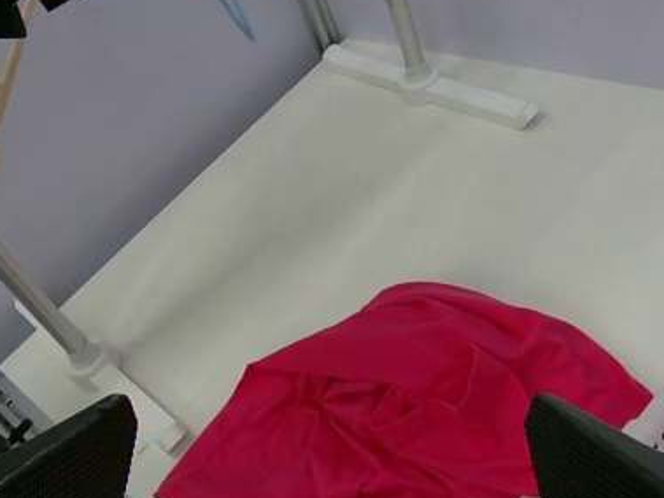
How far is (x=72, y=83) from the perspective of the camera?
33.79 inches

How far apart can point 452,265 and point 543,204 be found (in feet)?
0.390

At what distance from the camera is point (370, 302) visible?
0.668 metres

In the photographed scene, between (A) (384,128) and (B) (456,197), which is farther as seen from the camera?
(A) (384,128)

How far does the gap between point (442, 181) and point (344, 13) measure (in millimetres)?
393

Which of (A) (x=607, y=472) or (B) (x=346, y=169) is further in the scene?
(B) (x=346, y=169)

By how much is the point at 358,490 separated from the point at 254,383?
6.87 inches

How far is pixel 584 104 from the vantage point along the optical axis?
2.680 feet

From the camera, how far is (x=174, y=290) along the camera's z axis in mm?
834

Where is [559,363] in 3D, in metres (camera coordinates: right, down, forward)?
(0.185, 0.093, 0.549)

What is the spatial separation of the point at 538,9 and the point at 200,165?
0.504m

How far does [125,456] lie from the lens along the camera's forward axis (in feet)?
0.458

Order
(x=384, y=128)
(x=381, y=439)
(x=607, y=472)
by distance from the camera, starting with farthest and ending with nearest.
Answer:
(x=384, y=128) > (x=381, y=439) > (x=607, y=472)

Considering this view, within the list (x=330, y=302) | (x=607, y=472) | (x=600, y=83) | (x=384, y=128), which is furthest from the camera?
(x=384, y=128)

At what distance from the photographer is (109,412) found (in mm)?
131

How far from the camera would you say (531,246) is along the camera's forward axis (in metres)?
0.696

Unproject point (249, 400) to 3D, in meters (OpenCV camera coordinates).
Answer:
(-0.081, 0.149, 0.662)

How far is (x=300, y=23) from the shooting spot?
1084 mm

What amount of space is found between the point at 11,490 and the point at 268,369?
57.4 centimetres

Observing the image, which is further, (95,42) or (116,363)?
(95,42)

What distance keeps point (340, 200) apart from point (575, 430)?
73.1 centimetres

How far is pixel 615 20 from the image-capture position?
0.771 m

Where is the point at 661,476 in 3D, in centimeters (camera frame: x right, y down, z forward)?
(4.7, 3.2, 9.3)
